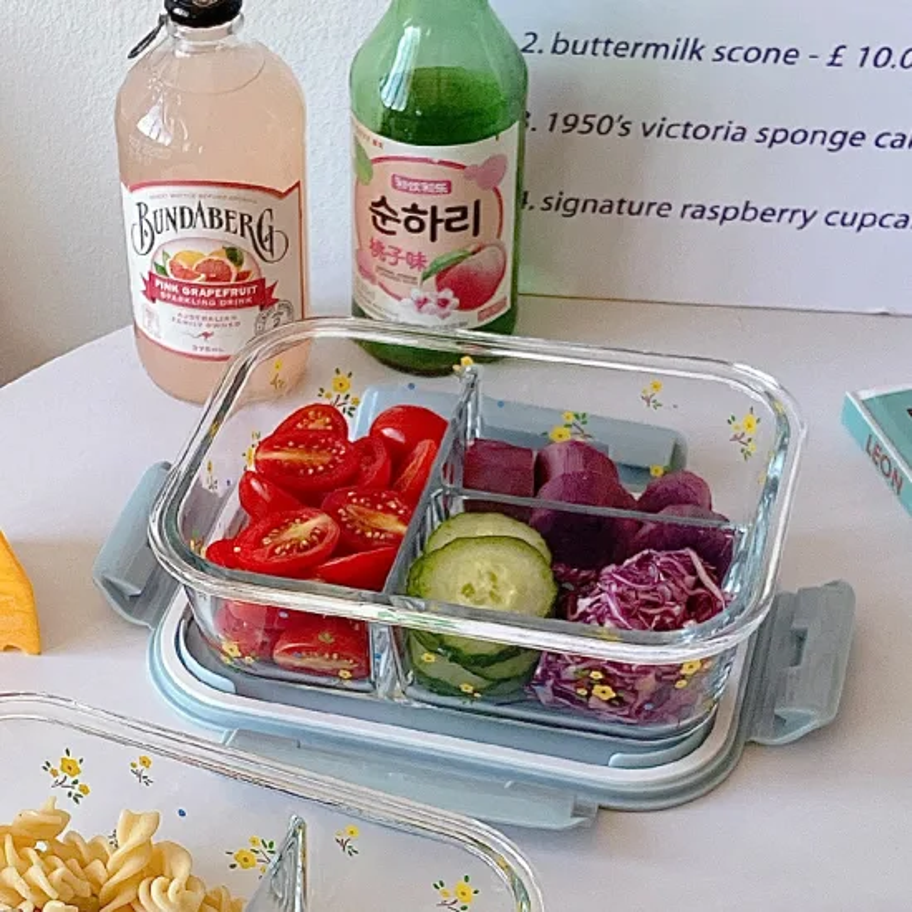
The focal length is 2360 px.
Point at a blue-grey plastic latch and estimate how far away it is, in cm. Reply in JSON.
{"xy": [433, 783], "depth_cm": 72.5}
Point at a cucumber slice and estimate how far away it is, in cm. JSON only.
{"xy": [485, 584], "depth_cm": 72.4}
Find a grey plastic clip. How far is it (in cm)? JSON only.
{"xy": [135, 559], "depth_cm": 79.2}
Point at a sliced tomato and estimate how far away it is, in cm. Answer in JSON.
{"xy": [287, 543], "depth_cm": 74.8}
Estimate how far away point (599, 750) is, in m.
0.735
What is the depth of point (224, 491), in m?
0.798
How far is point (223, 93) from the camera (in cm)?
82.8
